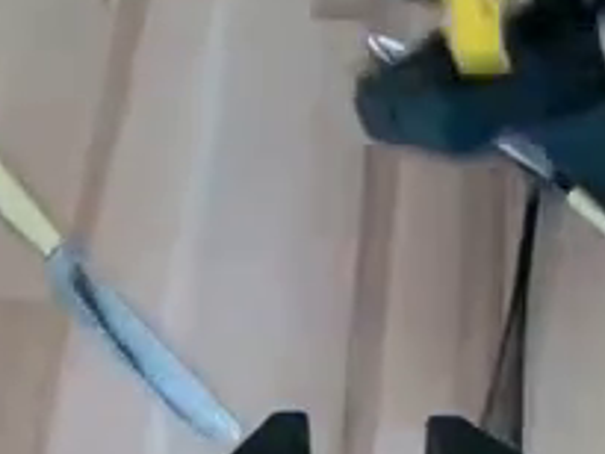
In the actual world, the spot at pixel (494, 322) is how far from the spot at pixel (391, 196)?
2.6 inches.

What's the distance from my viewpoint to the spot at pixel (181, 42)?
16.6 inches.

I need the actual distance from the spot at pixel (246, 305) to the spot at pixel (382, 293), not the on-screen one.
2.1 inches.

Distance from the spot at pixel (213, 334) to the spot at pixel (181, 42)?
5.3 inches.

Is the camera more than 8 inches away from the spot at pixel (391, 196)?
Yes.

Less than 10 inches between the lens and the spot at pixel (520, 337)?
No.

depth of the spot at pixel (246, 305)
14.7 inches.

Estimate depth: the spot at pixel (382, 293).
14.6 inches.

